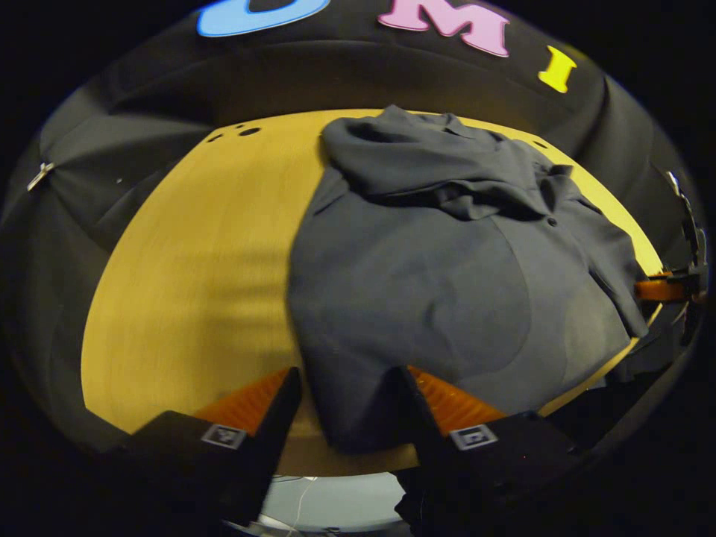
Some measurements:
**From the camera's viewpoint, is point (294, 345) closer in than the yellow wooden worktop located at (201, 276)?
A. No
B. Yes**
B.

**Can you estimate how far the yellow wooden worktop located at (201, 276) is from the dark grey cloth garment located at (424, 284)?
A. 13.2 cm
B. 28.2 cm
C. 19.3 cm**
C.

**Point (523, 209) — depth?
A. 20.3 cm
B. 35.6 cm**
A.

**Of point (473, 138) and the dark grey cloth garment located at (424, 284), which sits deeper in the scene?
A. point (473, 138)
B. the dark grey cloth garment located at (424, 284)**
A.

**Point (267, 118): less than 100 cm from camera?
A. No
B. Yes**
B.

